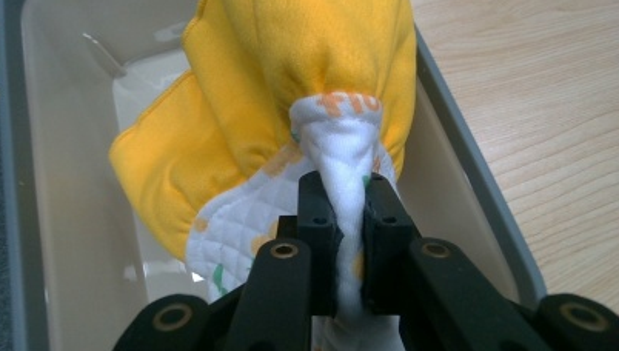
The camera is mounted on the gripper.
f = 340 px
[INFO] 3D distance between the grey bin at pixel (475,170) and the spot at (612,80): 0.212 meters
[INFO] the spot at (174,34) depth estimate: 0.246 meters
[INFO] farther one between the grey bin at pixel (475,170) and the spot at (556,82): the spot at (556,82)
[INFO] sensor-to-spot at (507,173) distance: 0.236 meters
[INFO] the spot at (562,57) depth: 0.267 meters
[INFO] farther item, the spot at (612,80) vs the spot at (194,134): the spot at (612,80)
